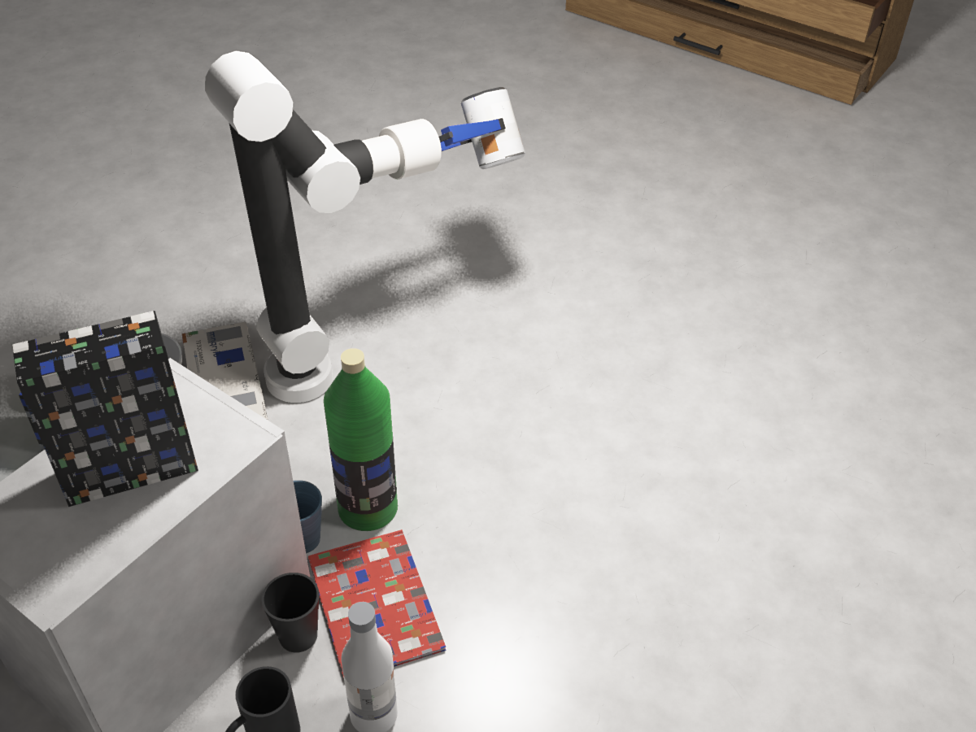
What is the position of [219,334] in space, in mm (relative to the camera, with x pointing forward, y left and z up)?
(1842, 448, 52)

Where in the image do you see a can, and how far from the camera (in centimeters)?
[497,141], 167.2 centimeters

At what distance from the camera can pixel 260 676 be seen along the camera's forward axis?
1331 mm

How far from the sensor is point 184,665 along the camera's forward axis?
134.5cm

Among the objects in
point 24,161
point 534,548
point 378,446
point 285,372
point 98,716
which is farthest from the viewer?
point 24,161

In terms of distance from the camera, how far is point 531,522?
1.61 metres

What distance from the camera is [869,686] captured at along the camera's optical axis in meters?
1.43

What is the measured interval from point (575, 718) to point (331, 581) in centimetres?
38.1

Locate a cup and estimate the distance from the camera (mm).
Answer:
(291, 604), 1464 mm

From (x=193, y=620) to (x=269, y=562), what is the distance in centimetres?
12.4

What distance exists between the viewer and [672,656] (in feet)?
4.78

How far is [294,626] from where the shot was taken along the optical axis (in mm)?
1394

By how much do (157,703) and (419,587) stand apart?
1.215 ft

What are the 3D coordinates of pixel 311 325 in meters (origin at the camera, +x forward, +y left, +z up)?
(1.701, 0.271, 0.062)

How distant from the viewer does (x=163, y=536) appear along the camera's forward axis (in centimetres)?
119.4

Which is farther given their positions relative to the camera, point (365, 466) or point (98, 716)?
point (365, 466)

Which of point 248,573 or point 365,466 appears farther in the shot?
point 365,466

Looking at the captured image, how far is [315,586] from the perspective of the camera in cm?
141.6

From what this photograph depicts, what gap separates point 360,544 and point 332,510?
0.08 m
